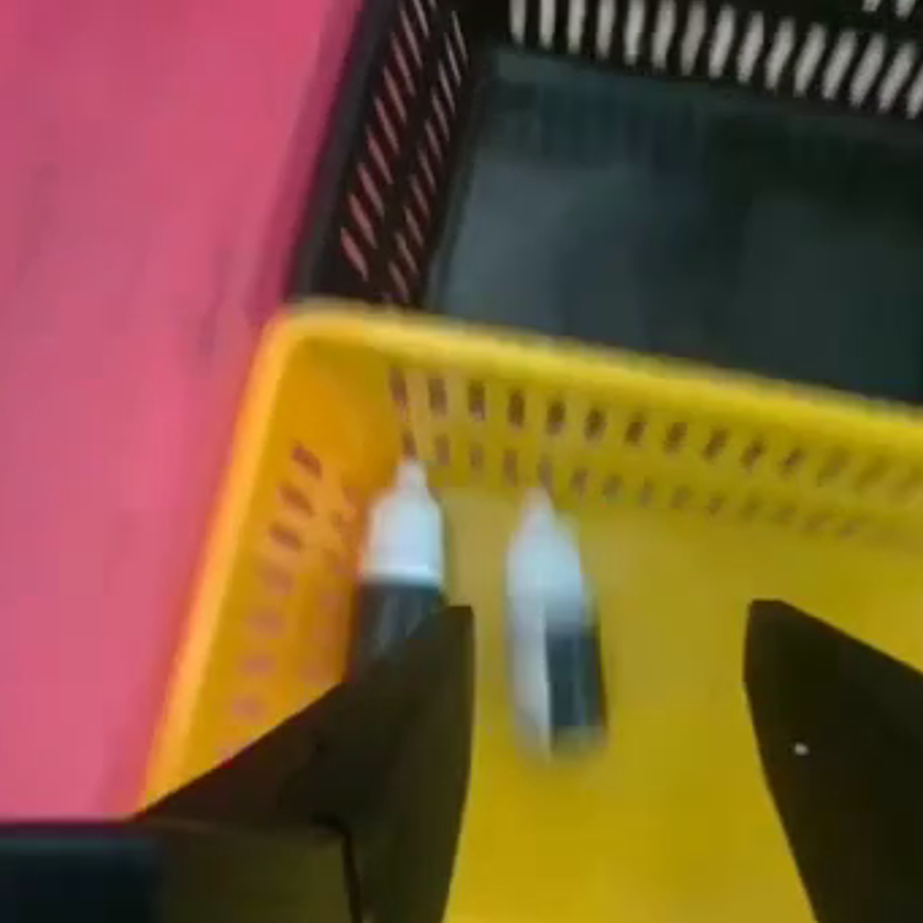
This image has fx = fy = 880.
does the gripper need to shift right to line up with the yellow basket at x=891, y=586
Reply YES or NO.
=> YES
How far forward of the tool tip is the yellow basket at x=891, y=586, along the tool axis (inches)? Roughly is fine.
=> 3
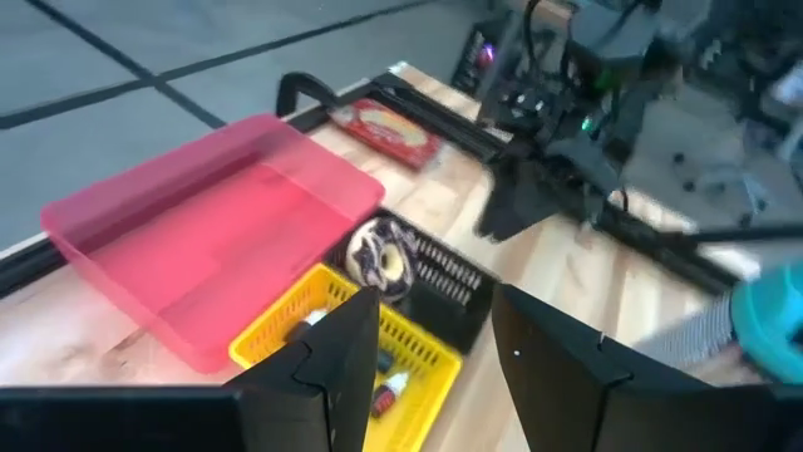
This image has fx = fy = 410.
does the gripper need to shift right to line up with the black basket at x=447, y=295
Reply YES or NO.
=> YES
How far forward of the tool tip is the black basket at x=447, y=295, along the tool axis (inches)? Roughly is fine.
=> 12
